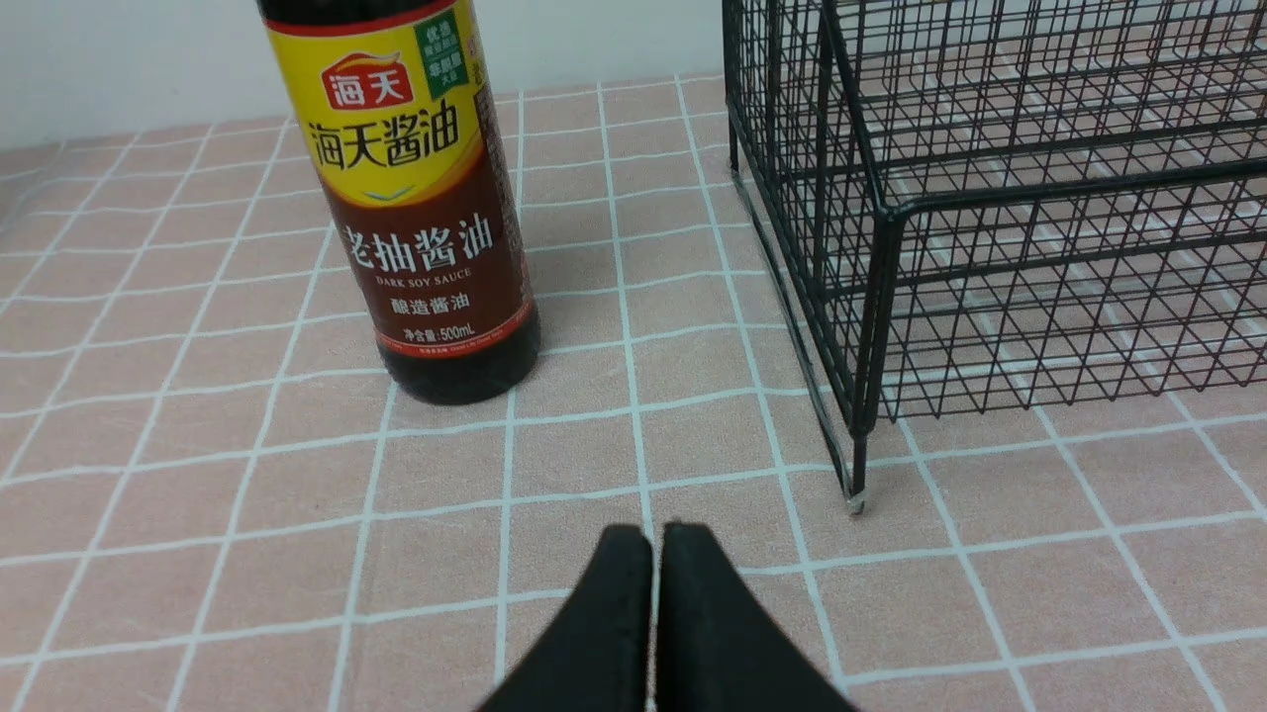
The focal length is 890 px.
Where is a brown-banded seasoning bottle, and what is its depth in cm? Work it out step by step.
Pixel: (415, 219)
Edge pixels: (331, 213), (504, 154)
Size in the image = sqrt((504 - 331)^2 + (213 - 154)^2) = 183 px
Physical size ≈ 6.5 cm
Distance from the camera = focal length * physical size / size in the image = 890 * 6.5 / 183 = 31.6 cm
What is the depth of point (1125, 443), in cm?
33.4
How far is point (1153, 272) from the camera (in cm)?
40.3
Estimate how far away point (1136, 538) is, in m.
0.303
